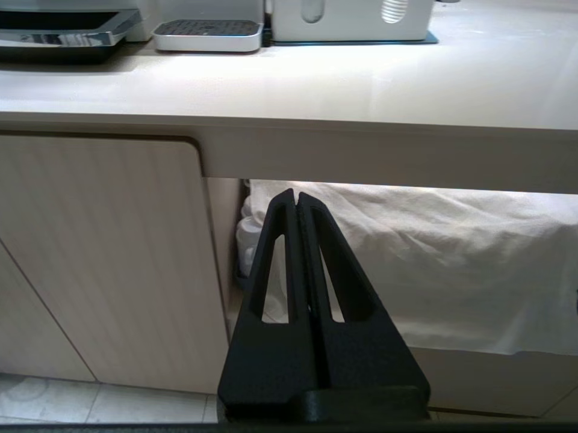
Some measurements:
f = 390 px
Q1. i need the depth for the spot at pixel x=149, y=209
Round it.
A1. 24 inches.

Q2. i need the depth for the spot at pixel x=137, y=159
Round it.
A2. 22 inches.

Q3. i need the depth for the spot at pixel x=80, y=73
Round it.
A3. 24 inches.

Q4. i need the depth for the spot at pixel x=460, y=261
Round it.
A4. 32 inches.

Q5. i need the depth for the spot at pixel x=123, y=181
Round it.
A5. 23 inches.

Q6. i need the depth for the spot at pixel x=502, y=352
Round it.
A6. 33 inches.

